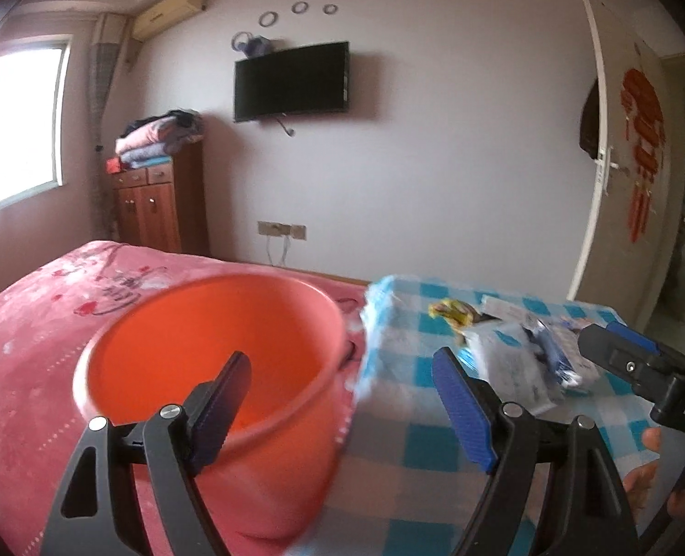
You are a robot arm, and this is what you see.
Prompt: Depth of point (241, 232) from the viewer in cm? No need to be exact.
Response: 188

Prompt: From the camera's point of view, is point (212, 300) more than 20 cm away?
Response: Yes.

Prompt: Is point (227, 469) more remote from the camera than point (490, 67)?
Response: No.

Prompt: How far away does point (519, 427) sit from the point where this was shot in cm? No need to be exact.
Response: 6

Prompt: how far is it point (519, 427) to point (212, 300)
(Unit: cm) No need to be exact.
Response: 29

Prompt: Point (286, 396) is how far from point (490, 67) in cm? No need to be exact.
Response: 165

Prompt: What's farther from the viewpoint: point (286, 396) or point (446, 245)?
Response: point (446, 245)

Prompt: What is the direct line distance between point (241, 232) and point (227, 469) in cm? No need to be exact.
Response: 194

